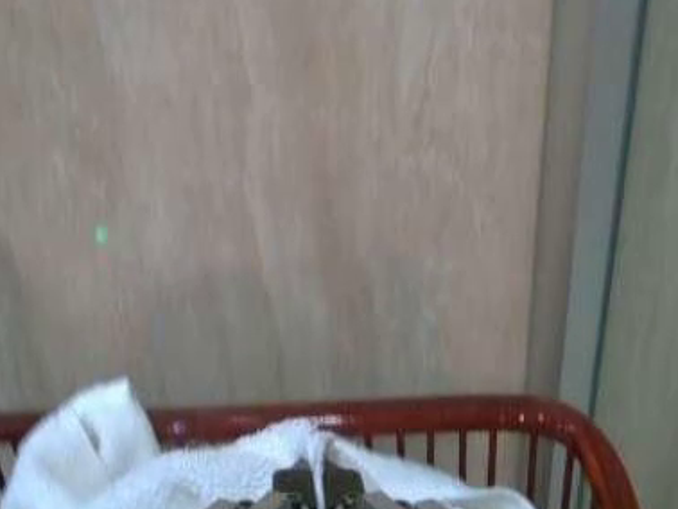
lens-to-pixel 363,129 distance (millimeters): 347
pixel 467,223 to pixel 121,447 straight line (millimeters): 230
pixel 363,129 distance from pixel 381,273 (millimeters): 72
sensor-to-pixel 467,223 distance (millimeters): 376
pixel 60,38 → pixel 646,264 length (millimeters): 372
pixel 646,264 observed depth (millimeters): 396
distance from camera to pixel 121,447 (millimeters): 300
